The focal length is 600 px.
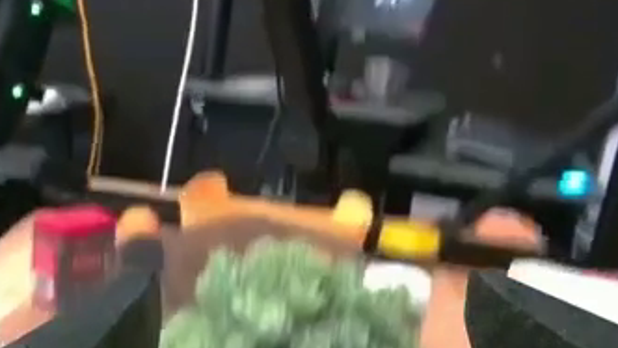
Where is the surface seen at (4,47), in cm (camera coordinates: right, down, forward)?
(-20.6, -8.6, 38.9)

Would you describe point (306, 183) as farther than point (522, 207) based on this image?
No

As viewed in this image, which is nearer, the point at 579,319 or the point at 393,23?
the point at 579,319

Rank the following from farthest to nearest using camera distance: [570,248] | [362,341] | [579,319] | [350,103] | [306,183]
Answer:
1. [350,103]
2. [570,248]
3. [306,183]
4. [362,341]
5. [579,319]

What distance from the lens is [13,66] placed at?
0.39 meters

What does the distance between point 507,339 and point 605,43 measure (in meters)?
3.20

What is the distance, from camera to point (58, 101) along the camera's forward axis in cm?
239.9

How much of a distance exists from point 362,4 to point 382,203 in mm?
374

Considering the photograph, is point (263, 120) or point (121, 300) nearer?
point (121, 300)

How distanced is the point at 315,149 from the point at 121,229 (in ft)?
0.80

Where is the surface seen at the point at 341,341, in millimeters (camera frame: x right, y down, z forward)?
(15, 81, 290)

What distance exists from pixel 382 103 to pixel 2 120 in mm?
807

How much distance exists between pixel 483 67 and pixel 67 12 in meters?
2.76

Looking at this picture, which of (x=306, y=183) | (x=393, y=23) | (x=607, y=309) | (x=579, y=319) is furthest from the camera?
(x=393, y=23)

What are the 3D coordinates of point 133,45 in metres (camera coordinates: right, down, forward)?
(-0.801, -0.580, 2.673)

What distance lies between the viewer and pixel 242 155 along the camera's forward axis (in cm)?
112.2

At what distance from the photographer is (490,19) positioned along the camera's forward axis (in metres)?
2.94

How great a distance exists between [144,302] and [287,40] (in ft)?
1.92

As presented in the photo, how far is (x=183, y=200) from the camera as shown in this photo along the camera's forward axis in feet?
2.06

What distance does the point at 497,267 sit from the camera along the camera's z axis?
80.2 centimetres

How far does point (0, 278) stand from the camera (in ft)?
1.83

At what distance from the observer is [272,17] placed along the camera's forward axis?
64.0 cm

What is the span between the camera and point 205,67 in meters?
1.17
